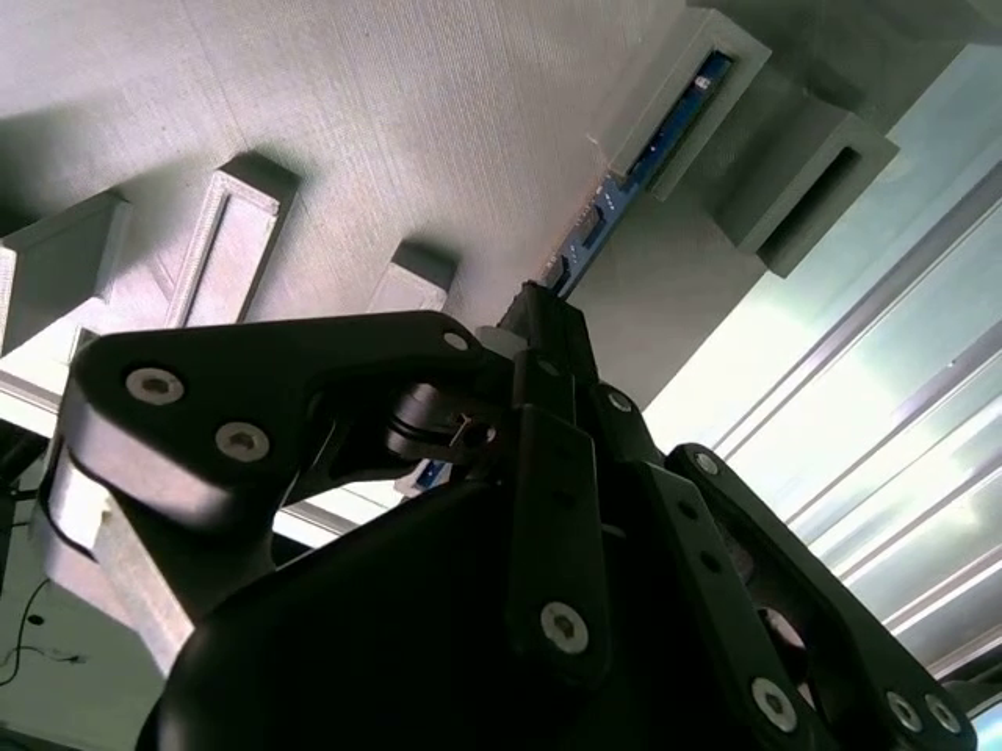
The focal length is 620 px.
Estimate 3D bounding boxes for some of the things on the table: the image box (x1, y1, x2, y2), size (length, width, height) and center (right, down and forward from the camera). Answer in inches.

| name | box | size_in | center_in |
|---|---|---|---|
| gray plastic slot holder | [592, 8, 770, 200] | [1.3, 0.7, 1.0] | [1.5, -2.4, 5.3] |
| gray plastic slot holder | [714, 97, 897, 277] | [1.3, 0.6, 1.1] | [2.7, -1.8, 5.7] |

